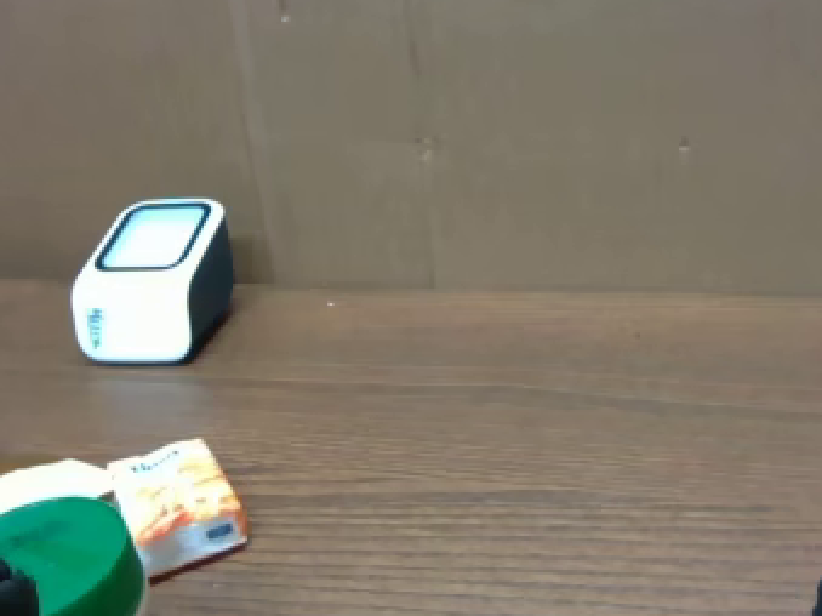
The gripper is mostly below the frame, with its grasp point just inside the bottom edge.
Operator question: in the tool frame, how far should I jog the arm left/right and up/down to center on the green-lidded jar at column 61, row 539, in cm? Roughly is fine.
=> It's 13 centimetres to the left and 11 centimetres down in the gripper's frame.
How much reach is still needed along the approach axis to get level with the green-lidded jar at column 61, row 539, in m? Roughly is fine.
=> Around 0.14 metres forward.
